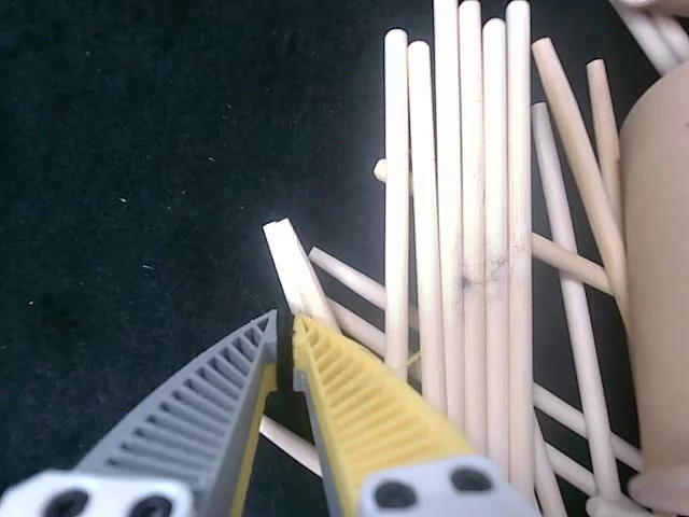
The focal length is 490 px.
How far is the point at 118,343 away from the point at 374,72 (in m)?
0.111

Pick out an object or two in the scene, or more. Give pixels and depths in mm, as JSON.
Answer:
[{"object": "chopsticks", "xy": [474, 215], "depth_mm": 132}]

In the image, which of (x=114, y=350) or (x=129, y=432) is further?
(x=114, y=350)

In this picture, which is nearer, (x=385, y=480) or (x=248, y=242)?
(x=385, y=480)

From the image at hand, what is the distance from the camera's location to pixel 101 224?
14.6 centimetres

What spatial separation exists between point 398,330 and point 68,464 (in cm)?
10.1

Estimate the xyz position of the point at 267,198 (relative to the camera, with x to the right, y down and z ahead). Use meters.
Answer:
(-0.020, -0.016, 0.147)

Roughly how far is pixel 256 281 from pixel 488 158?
7.4cm

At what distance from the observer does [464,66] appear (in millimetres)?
133

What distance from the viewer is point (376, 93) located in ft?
0.490

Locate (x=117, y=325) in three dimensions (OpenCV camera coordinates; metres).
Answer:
(-0.063, 0.022, 0.144)

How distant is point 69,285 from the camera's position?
0.144 meters

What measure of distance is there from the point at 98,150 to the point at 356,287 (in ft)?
0.287

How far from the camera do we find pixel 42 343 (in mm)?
143

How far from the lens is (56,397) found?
0.465 ft

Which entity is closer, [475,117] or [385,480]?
[385,480]

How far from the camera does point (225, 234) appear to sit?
14.6cm

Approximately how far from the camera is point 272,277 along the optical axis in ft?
0.477
